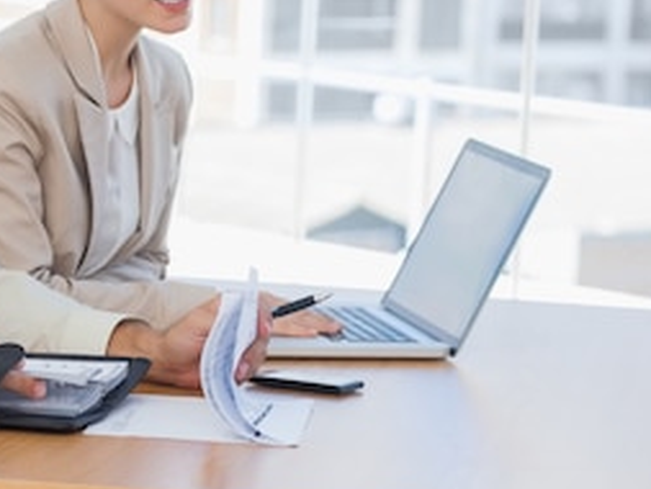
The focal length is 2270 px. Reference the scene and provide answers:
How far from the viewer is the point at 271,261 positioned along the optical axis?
6456mm

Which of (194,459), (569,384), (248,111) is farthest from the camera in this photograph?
(248,111)

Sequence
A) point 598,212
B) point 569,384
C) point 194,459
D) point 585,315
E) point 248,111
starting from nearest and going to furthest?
point 194,459 → point 569,384 → point 585,315 → point 248,111 → point 598,212

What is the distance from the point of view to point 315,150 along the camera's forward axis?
974 centimetres

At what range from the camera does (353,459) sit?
2262 millimetres

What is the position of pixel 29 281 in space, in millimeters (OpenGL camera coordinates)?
(-372, -47, -2867)

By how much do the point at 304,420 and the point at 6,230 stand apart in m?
0.82

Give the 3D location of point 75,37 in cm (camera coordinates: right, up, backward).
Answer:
(-36, 30, -327)

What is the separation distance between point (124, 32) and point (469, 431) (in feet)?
3.80

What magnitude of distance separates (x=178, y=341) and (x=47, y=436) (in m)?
0.34

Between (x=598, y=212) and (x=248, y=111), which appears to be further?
(x=598, y=212)

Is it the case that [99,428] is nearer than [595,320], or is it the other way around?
[99,428]

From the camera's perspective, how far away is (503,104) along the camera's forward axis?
5908mm

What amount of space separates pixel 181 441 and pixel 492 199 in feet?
2.46

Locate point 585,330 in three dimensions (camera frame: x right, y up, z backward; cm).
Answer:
(35, -12, -309)

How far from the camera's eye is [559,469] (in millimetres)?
2261

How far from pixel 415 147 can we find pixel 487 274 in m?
3.60

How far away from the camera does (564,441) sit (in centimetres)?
240

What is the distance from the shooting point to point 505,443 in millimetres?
2369

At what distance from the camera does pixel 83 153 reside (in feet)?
10.7

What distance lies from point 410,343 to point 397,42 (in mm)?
6499

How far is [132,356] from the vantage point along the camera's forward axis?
105 inches

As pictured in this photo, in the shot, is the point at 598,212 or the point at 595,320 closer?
the point at 595,320
